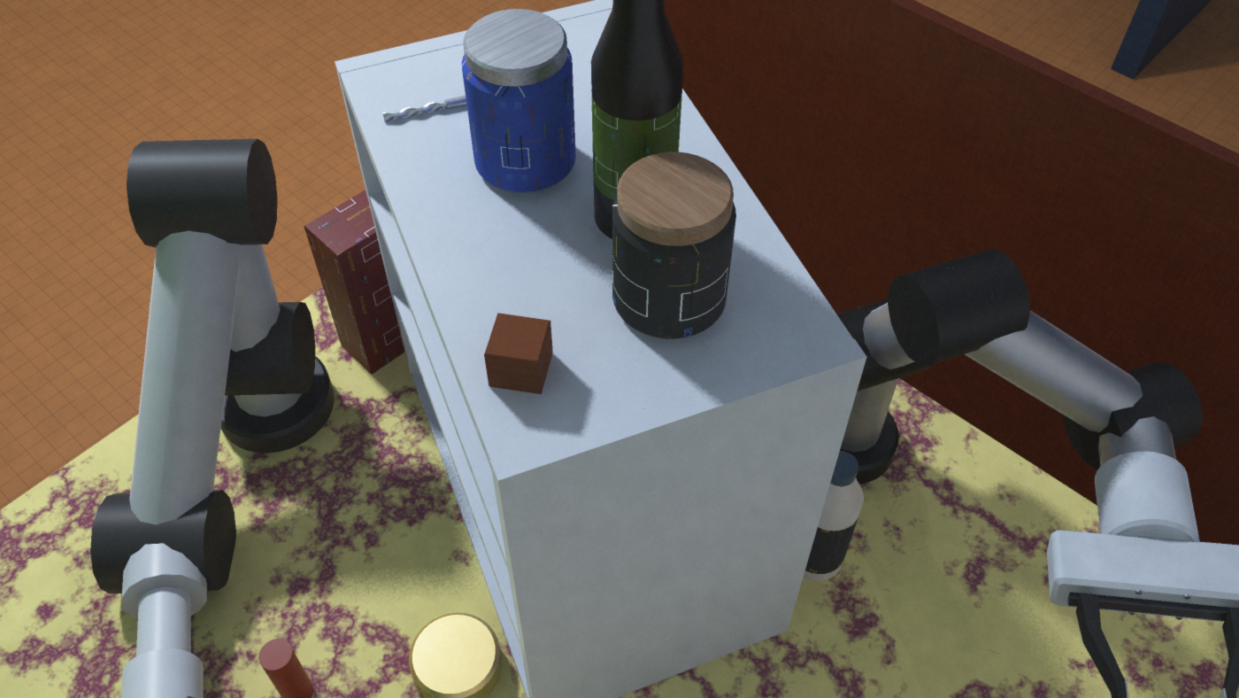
whats closer to the camera the drill bit or the cube at [519, 353]
cube

Estimate, in the real 3D scene, the distance from the cylinder at [285, 670] to the can at [456, 657]. (in meters)
0.152

Looking at the cube at [519, 353], how wide is it in meters?
0.042

